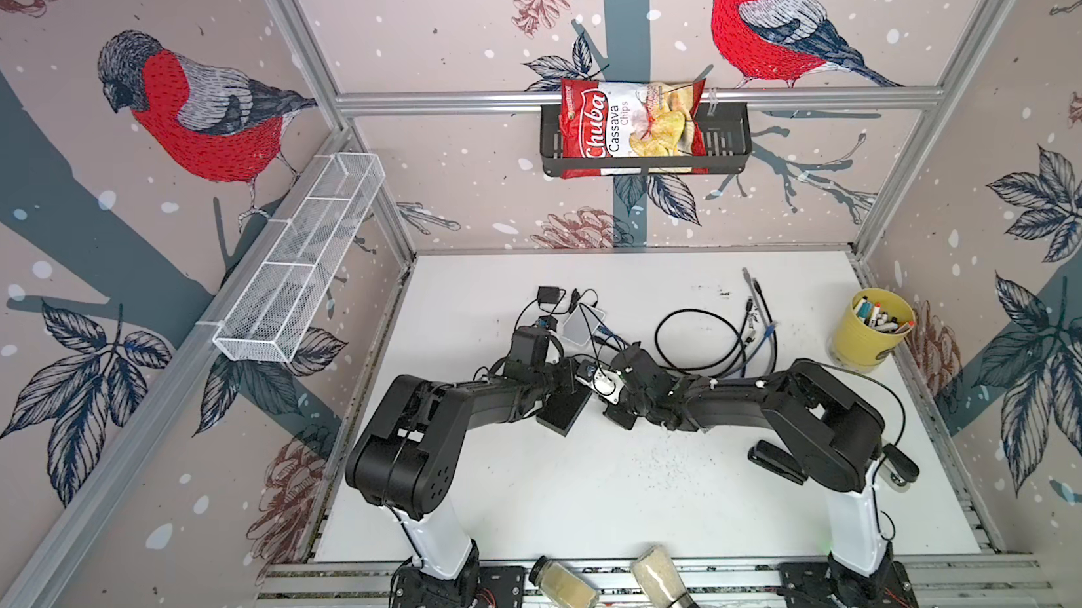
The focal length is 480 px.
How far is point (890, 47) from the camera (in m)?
0.915
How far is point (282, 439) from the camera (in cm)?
83.0
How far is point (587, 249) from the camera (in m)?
1.290
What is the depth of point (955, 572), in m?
0.771
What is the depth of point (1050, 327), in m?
0.737
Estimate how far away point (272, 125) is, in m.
0.821
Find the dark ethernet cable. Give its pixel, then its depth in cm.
(756, 282), 117.6 cm
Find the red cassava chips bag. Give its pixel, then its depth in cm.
(609, 128), 91.3 cm
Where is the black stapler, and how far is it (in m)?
(771, 457), 0.856 m
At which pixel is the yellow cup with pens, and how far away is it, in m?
(875, 322), 0.939 m
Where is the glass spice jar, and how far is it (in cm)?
(575, 595), 70.8 cm
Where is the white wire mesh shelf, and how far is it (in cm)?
(291, 278), 77.1 cm
